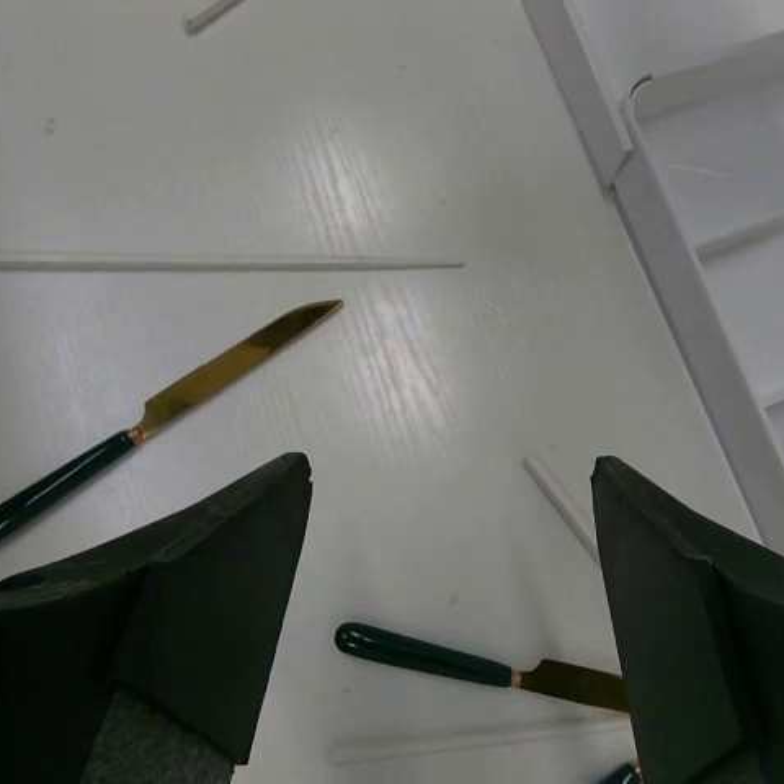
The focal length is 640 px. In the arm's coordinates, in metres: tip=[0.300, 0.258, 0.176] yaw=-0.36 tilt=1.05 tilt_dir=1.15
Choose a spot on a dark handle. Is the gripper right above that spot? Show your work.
Dark handle: at (13, 513)
Where the gripper would land: (428, 486)
Offset right in the image ≈ -0.182 m
Offset up in the image ≈ -0.013 m
Image right, in the arm's axes = (cos(yaw), sin(yaw)) = (cos(-0.36), sin(-0.36)) = (0.936, -0.352)
Image up, in the arm's axes = (-sin(yaw), cos(yaw)) = (0.352, 0.936)
Move = offset right × image right + offset up × image up = -0.182 × (0.936, -0.352) + (-0.013) × (0.352, 0.936) = (-0.175, 0.052) m
New position = tip + move = (0.300, 0.258) + (-0.175, 0.052) = (0.125, 0.310) m
Distance to move = √((-0.175)² + 0.052²) = 0.183 m
Lined up (within 0.02 m)? 0.183 ≥ 0.02, so no
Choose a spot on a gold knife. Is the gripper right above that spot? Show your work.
Gold knife: at (218, 374)
Where the gripper would land: (428, 486)
Offset right in the image ≈ -0.101 m
Offset up in the image ≈ 0.052 m
Image right, in the arm's axes = (cos(yaw), sin(yaw)) = (cos(-0.36), sin(-0.36)) = (0.936, -0.352)
Image up, in the arm's axes = (-sin(yaw), cos(yaw)) = (0.352, 0.936)
Move = offset right × image right + offset up × image up = -0.101 × (0.936, -0.352) + 0.052 × (0.352, 0.936) = (-0.076, 0.084) m
New position = tip + move = (0.300, 0.258) + (-0.076, 0.084) = (0.224, 0.342) m
Distance to move = √((-0.076)² + 0.084²) = 0.113 m
Lined up (within 0.02 m)? 0.113 ≥ 0.02, so no
